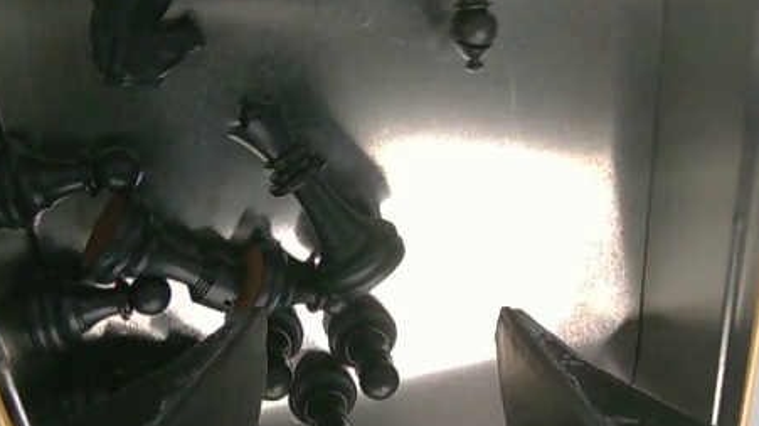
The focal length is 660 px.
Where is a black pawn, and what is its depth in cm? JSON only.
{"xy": [323, 389], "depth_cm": 19.6}
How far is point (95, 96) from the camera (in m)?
0.16
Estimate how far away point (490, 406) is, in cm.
22.7
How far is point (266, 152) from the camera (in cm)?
16.3
